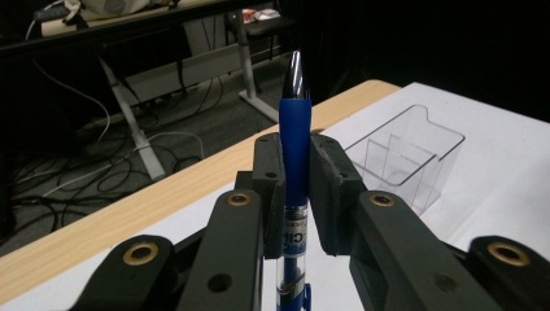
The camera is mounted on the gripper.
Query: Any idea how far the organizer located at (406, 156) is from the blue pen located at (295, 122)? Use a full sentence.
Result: The organizer located at (406, 156) and the blue pen located at (295, 122) sit about 276 millimeters from each other.
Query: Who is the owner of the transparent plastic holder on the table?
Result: The photograph does not show who owns the transparent plastic holder, so I cannot tell.
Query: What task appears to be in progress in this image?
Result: A gripper appears to be holding a pen upright, possibly in order to place it in the clear holder on the table.
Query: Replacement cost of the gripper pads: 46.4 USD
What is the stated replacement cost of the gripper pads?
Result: The stated replacement cost of the gripper pads is 46.4 USD.
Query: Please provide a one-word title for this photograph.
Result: Gripping
